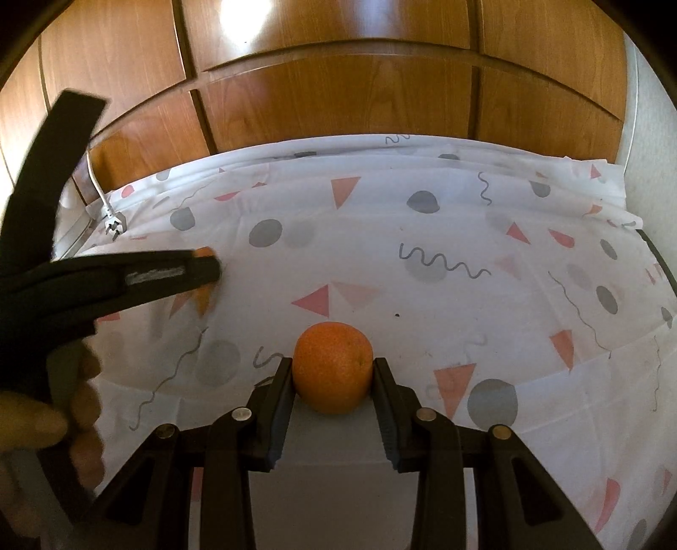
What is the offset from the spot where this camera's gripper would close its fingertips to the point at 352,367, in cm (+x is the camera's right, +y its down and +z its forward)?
(0.7, -0.8, -3.1)

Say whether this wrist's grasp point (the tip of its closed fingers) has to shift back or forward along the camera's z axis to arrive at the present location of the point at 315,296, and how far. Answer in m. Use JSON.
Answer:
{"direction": "forward", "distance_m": 0.034}

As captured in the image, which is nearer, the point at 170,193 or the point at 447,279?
the point at 447,279

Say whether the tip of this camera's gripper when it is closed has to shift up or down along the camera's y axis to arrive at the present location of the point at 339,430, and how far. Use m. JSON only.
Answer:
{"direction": "down", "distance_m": 0.026}

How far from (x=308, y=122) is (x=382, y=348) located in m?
0.318

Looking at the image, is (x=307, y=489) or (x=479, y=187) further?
(x=479, y=187)

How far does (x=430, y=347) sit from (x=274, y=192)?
180mm

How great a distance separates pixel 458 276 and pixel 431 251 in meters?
0.028

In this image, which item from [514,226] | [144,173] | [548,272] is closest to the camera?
[548,272]

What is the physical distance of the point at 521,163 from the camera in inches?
10.42

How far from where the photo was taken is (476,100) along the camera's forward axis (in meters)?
0.245

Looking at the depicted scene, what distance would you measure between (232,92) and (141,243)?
23.8 centimetres

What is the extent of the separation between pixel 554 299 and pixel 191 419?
24.6cm

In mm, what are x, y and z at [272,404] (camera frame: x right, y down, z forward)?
(-21, 38, 85)

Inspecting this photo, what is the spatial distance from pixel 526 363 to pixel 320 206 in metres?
0.196

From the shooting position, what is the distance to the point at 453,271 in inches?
6.43

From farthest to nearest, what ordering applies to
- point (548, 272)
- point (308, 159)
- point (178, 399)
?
point (308, 159), point (548, 272), point (178, 399)

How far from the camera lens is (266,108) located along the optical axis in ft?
0.928

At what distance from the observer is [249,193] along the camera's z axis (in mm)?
216

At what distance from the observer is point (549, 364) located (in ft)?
0.362

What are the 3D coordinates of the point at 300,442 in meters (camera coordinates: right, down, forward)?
(-0.015, 0.068, 0.106)

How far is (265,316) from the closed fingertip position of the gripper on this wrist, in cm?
5.6

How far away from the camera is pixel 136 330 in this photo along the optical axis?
0.156 meters

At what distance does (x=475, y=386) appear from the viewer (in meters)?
0.113

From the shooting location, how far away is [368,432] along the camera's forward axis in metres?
0.107

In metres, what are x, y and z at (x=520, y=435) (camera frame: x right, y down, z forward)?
(0.094, 0.070, 0.090)

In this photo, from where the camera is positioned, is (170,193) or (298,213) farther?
(170,193)
